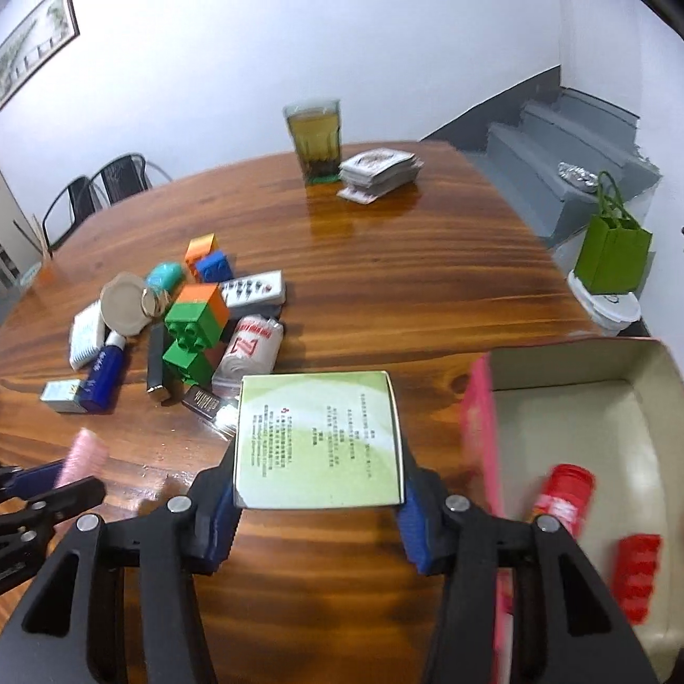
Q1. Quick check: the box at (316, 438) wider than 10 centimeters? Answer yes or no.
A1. No

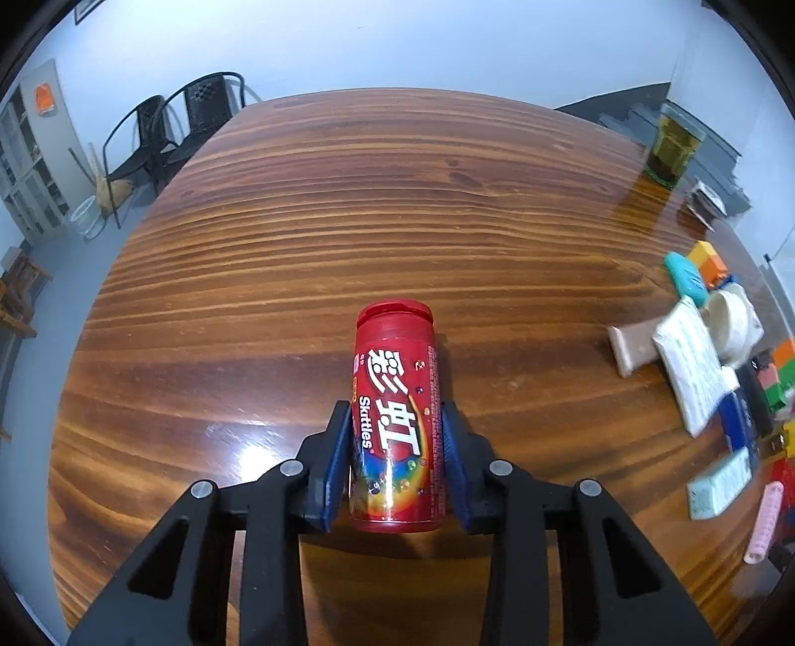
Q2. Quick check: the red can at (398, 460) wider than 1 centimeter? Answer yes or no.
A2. Yes

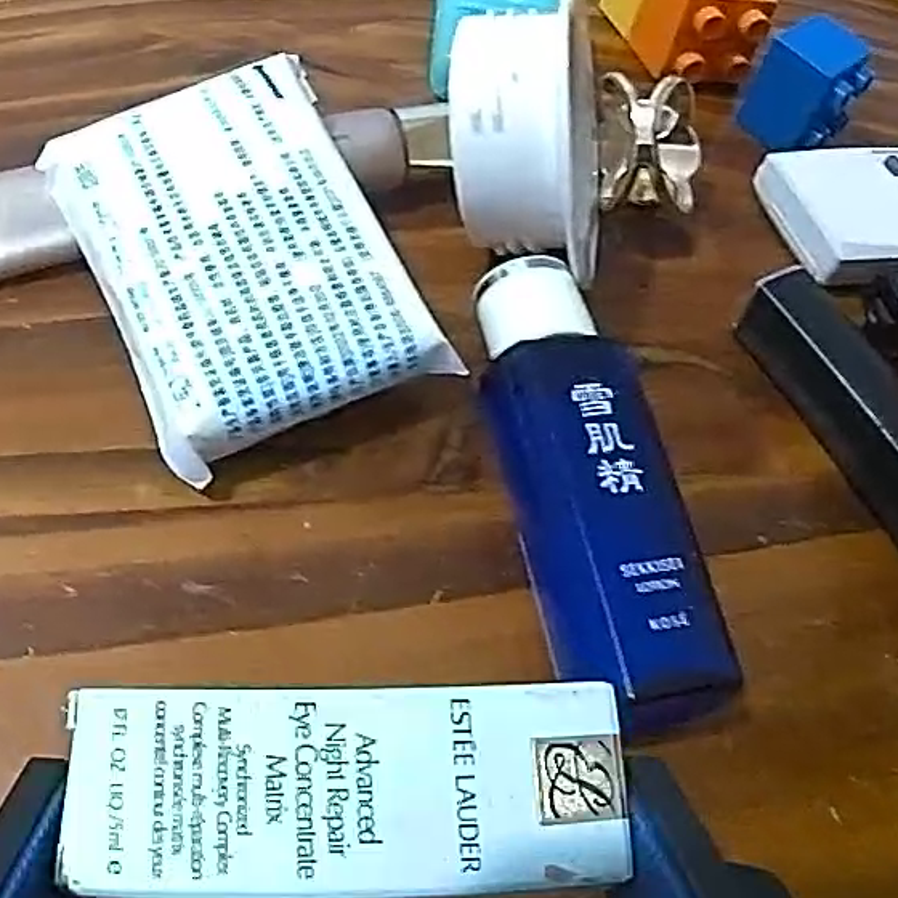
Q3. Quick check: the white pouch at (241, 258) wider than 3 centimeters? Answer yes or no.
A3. Yes

